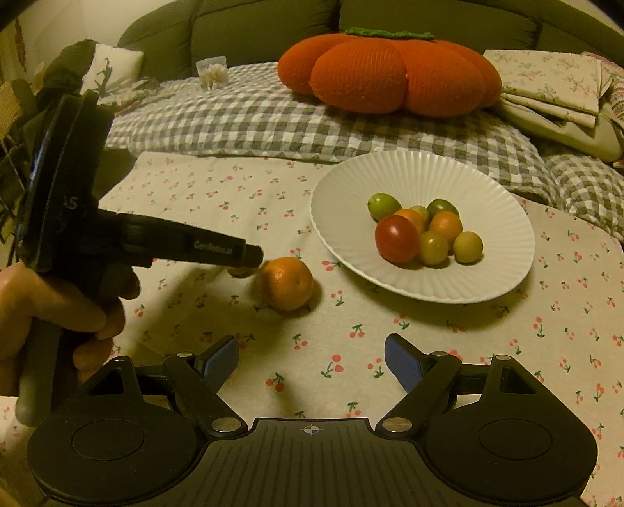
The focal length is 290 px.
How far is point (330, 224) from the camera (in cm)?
24.1
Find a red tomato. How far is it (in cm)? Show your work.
Location: (397, 241)
Edges: (392, 215), (401, 263)
Apparent span = sqrt((401 - 392)**2 + (263 - 215)**2) = 49 px
Physical span ~ 3.7 cm
Depth = focal length * physical span / apparent span = 290 * 3.7 / 49 = 21.9 cm
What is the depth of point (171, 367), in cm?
8.1
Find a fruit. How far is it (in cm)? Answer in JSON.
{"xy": [382, 204], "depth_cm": 25.6}
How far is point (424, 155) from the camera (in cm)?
30.6
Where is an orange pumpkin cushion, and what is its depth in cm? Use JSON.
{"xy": [419, 74], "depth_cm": 27.8}
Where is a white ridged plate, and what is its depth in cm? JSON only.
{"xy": [414, 176], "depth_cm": 30.0}
